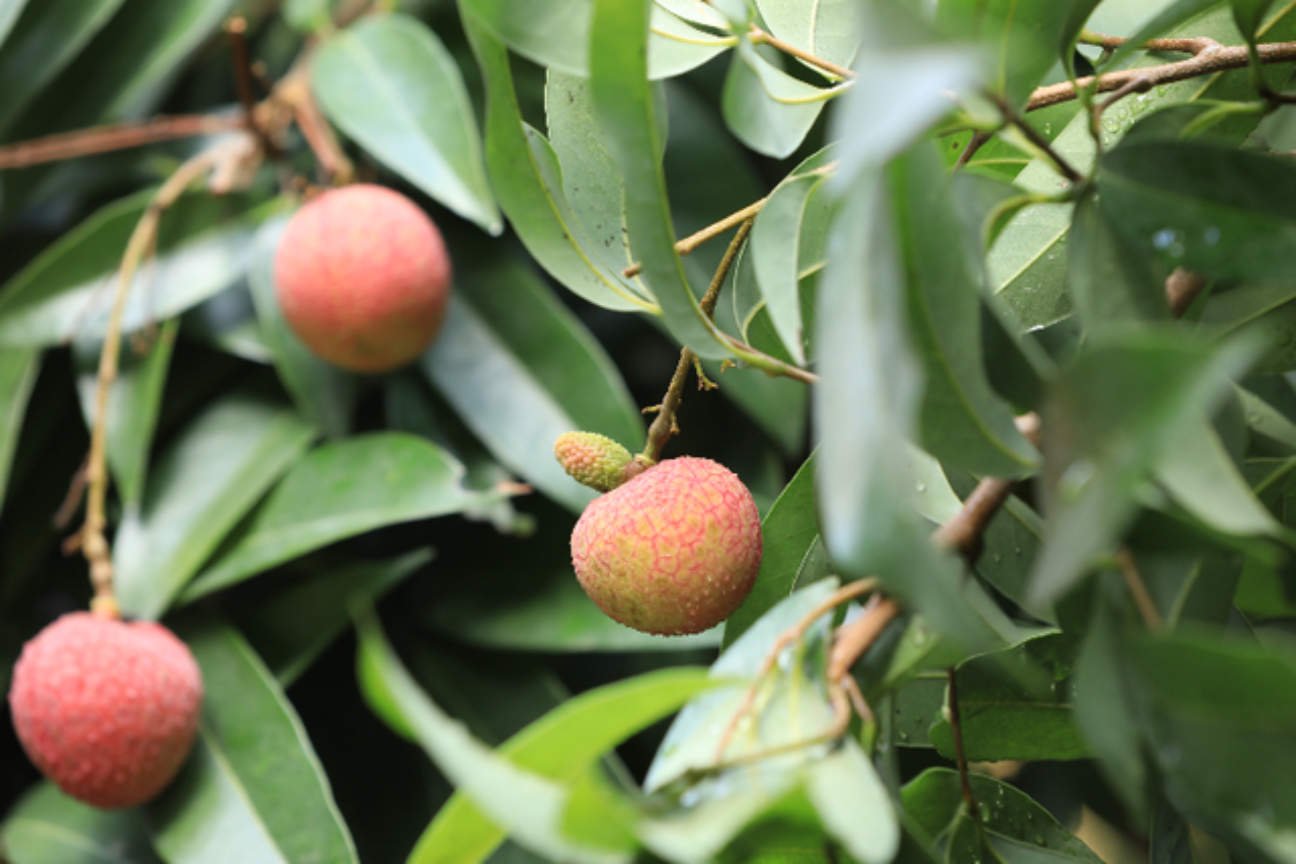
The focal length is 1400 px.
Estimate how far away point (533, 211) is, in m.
0.249
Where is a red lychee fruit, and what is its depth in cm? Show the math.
Position in the image: (671, 547)
Edges: (582, 583), (758, 512)
Size in pixels = sqrt((758 - 582)^2 + (583 - 512)^2) = 190 px
Physical size ≈ 3.4 cm
Depth = focal length * physical size / size in pixels = 1400 * 3.4 / 190 = 25.1 cm
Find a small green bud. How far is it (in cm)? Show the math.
Position in the image: (596, 460)
Edges: (553, 446), (638, 472)
Size in pixels = sqrt((638 - 553)^2 + (472 - 446)^2) = 89 px
Physical size ≈ 1.7 cm
Depth = focal length * physical size / size in pixels = 1400 * 1.7 / 89 = 26.7 cm
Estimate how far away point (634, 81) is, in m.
0.213
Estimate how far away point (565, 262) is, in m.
0.251
